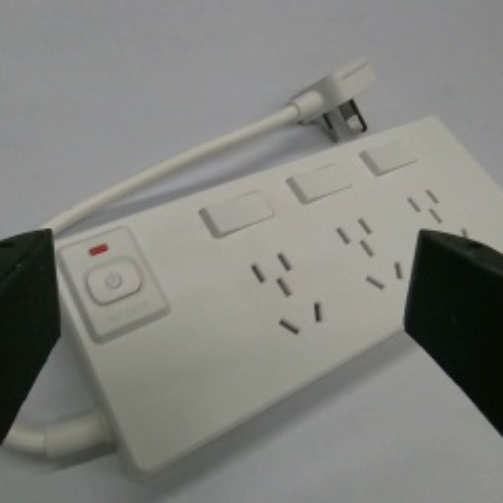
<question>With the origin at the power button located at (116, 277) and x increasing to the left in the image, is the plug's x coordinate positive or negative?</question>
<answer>negative</answer>
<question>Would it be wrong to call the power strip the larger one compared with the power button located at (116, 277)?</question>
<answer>no</answer>
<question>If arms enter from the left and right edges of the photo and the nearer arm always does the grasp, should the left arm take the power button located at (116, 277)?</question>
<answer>yes</answer>
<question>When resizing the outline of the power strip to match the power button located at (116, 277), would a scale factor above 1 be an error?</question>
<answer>yes</answer>
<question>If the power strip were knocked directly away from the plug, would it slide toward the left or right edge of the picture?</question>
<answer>left</answer>
